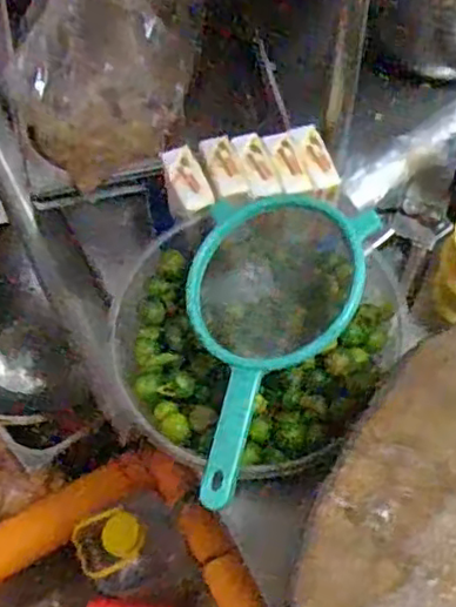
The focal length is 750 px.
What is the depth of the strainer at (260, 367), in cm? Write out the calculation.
Opposite edges: (380, 221), (199, 491)
True size ≈ 25.9 cm
Apparent size = √((380 − 199)² + (491 − 221)²) = 325 px
Distance from the camera = focal length × true size / apparent size = 750 × 25.9 / 325 = 59.8 cm
